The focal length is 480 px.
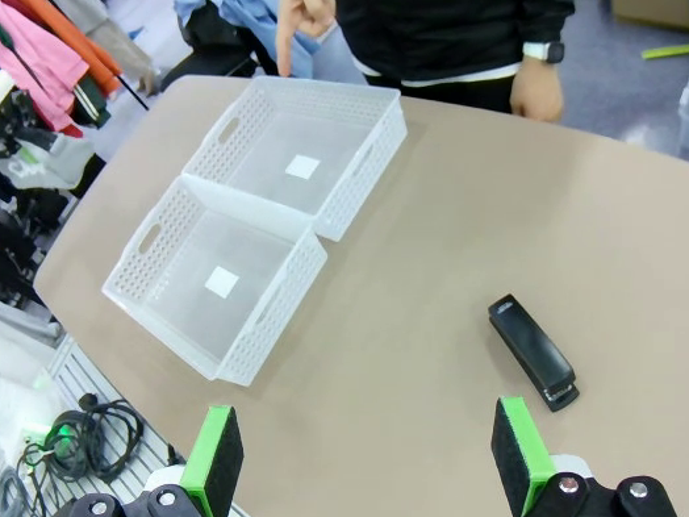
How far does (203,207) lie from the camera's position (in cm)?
74.4

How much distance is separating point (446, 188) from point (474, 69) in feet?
0.821

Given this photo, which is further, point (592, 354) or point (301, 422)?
point (301, 422)

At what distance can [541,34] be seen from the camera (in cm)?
60.4

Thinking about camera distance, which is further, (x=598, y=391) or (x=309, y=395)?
(x=309, y=395)

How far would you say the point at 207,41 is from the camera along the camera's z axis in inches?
90.13

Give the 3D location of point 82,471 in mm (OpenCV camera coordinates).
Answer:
(-503, 398, 750)

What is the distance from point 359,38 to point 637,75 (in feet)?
4.995

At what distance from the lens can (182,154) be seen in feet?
2.855

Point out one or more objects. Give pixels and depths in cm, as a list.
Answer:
- stapler [533, 351]: 39.5 cm

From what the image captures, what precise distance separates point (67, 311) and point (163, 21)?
12.636 feet

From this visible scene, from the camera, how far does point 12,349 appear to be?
164.9cm

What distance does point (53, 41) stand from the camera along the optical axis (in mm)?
1543

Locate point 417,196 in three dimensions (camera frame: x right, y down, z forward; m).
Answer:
(0.092, -0.078, 0.596)

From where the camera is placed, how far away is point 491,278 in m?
0.502

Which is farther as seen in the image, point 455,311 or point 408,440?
point 455,311

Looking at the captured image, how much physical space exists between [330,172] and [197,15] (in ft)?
6.414

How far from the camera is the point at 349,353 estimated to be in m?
0.528
